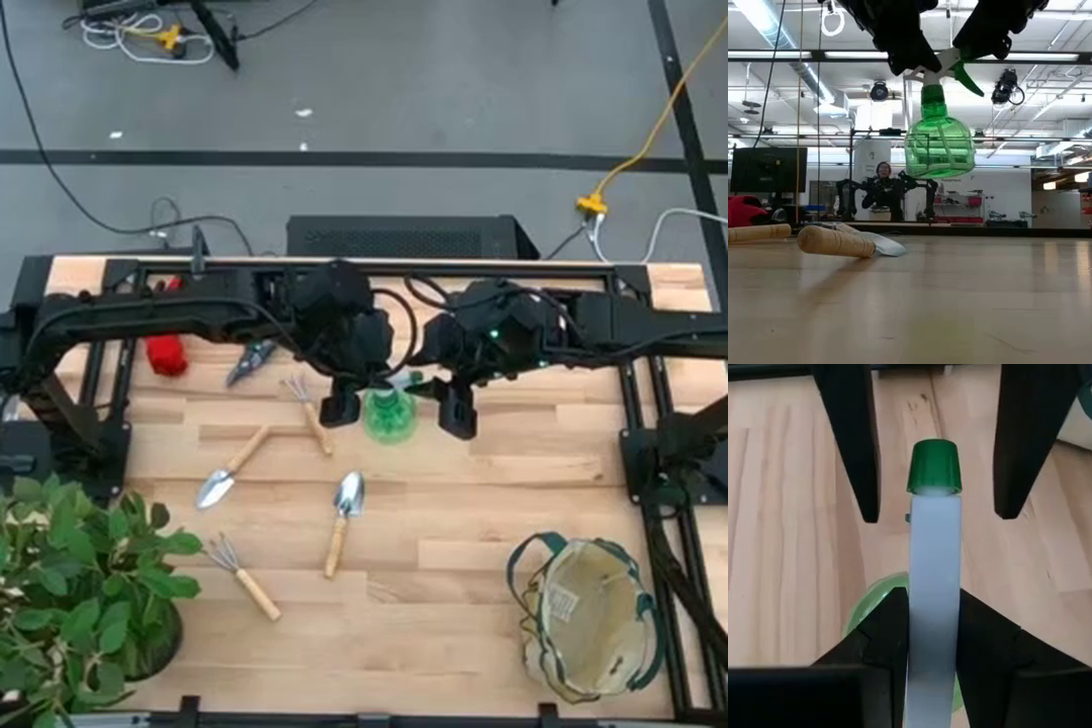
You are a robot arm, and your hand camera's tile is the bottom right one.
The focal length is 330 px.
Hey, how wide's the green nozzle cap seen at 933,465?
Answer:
around 0.5 inches
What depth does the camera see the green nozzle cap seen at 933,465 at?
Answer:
around 3.5 inches
